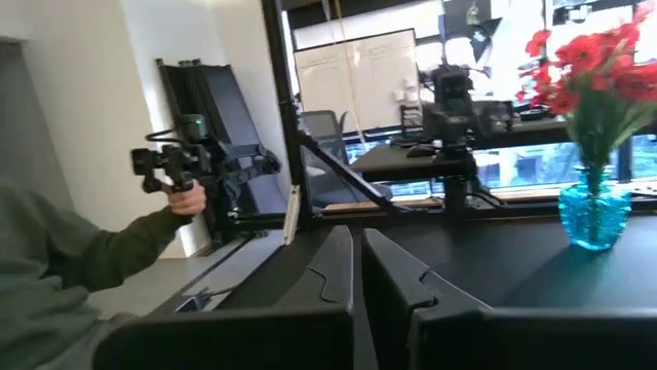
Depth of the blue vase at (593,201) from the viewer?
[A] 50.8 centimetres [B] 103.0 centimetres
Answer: A
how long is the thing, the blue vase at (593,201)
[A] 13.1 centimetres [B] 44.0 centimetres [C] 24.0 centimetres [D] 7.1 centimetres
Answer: A
